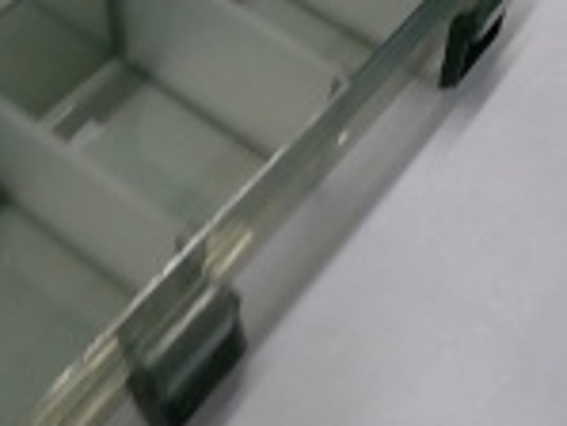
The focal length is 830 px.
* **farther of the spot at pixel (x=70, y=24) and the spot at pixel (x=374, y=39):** spot at pixel (x=374, y=39)
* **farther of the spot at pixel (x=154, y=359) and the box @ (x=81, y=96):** box @ (x=81, y=96)
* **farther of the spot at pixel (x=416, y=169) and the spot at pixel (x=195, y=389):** spot at pixel (x=416, y=169)
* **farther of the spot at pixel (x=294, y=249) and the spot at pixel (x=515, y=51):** spot at pixel (x=515, y=51)
